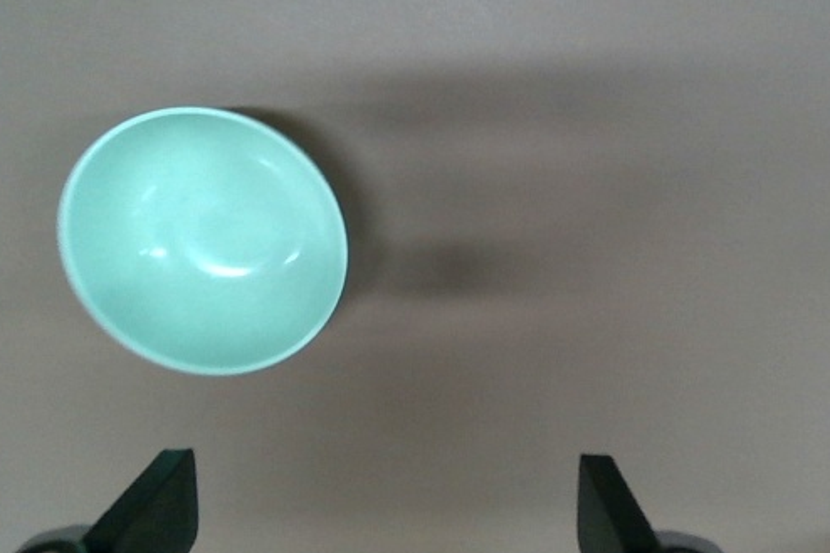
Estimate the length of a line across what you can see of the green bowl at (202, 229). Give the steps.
Physical size ≈ 13.4 cm
Edges: (202, 108), (202, 373)
Apparent size = 373 - 108 = 265 px
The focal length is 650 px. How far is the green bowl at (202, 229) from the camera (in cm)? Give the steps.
Distance from the camera = focal length * physical size / apparent size = 650 * 13.4 / 265 = 32.9 cm
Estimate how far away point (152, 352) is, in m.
0.330
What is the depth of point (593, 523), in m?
0.132
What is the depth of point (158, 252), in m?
0.349
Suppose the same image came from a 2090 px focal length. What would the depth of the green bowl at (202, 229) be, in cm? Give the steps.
Distance from the camera = focal length * physical size / apparent size = 2090 * 13.4 / 265 = 105.7 cm
